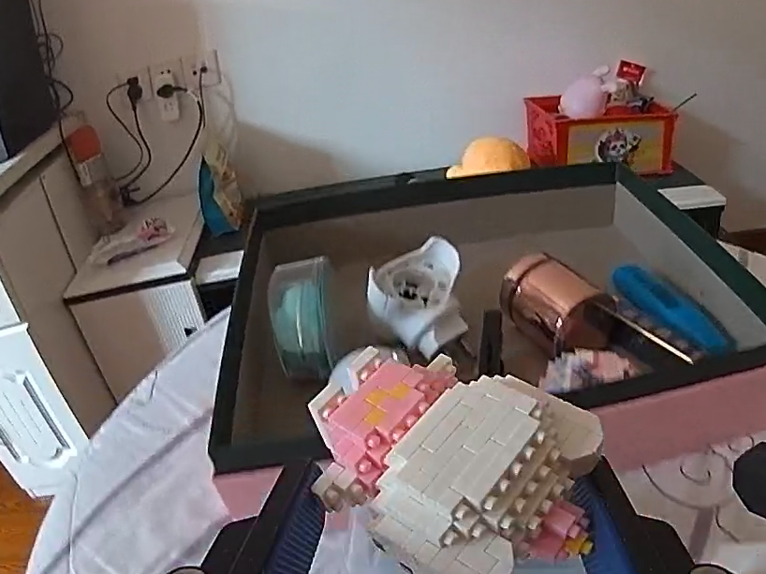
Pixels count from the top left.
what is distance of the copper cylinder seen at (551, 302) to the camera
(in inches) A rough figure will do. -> 12 in.
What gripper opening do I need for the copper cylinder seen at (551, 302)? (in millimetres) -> 43 mm.
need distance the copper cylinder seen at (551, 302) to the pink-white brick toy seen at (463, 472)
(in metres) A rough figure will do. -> 0.22 m.
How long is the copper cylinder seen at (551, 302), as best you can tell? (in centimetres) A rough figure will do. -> 7 cm.
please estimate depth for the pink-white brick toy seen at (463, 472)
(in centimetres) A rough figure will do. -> 10 cm.
